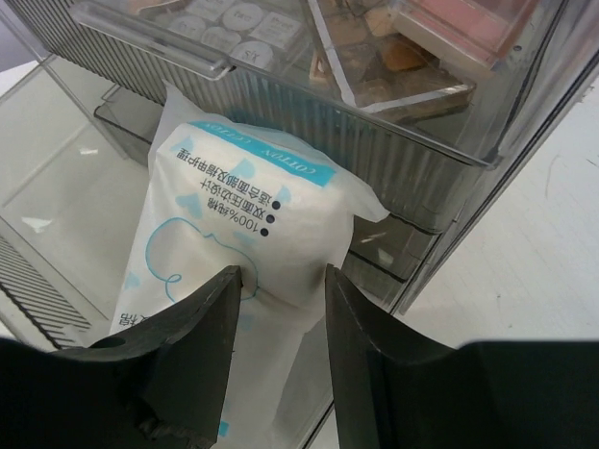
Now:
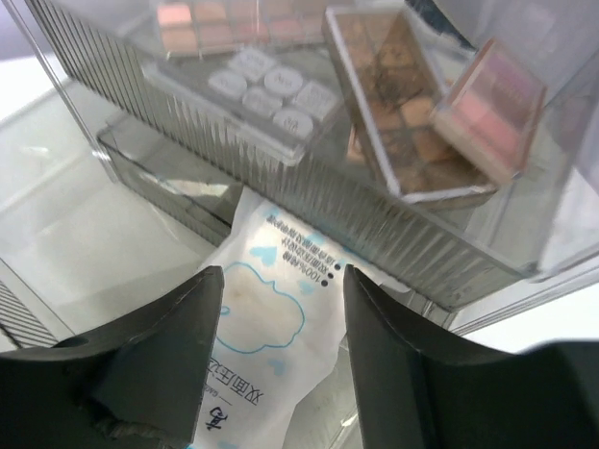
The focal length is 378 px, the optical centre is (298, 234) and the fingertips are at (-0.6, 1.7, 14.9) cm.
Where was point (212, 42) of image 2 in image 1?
out of view
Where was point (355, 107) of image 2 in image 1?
[313, 26]
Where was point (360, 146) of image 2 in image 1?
[322, 68]
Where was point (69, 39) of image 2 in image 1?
[35, 9]
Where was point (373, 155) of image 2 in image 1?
[331, 71]
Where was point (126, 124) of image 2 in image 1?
[117, 95]
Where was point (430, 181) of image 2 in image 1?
[398, 90]
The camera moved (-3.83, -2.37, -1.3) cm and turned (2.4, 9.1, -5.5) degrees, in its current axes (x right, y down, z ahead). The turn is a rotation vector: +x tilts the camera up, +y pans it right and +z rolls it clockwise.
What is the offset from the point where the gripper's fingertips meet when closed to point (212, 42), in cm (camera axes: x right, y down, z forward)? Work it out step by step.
Same point in image 1: out of view, so can't triangulate
Estimated depth ≈ 20.9 cm
Right of the camera = (x - centre x) × depth / focal length = (212 - 298) × 20.9 / 378 = -4.8 cm
Down from the camera = (y - centre y) × depth / focal length = (42 - 234) × 20.9 / 378 = -10.6 cm
From the fingertips = (right, down, depth) - fingertips = (-4.8, -10.6, 20.9) - (-0.6, 1.7, 14.9) = (-4.2, -12.3, 6.0) cm
Is that point where the fingertips would close? no
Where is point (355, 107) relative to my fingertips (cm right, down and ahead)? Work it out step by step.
Same point in image 1: (313, 26)
Lens distortion: small
Without the rotation = (313, 26) rotated by (-2.4, -9.1, 5.5) degrees = (272, 45)
Shift in x = 272 - 355 = -83 px
Pixels from centre = 272 - 298 = -26 px
Depth = (focal length × move right - pixels from centre × move ahead) / shift = (378 × (-3.83) - (-26) × (-1.3)) / (-83) = (-1447.74 - 33.8) / (-83) = -1481.54 / (-83) = 17.8 cm
Right of the camera = (x - centre x) × depth / focal length = (355 - 298) × 17.8 / 378 = 2.7 cm
Down from the camera = (y - centre y) × depth / focal length = (107 - 234) × 17.8 / 378 = -6.0 cm
From the fingertips = (right, down, depth) - fingertips = (2.7, -6.0, 17.8) - (-0.6, 1.7, 14.9) = (3.3, -7.7, 2.9) cm
Is that point where the fingertips would close? no
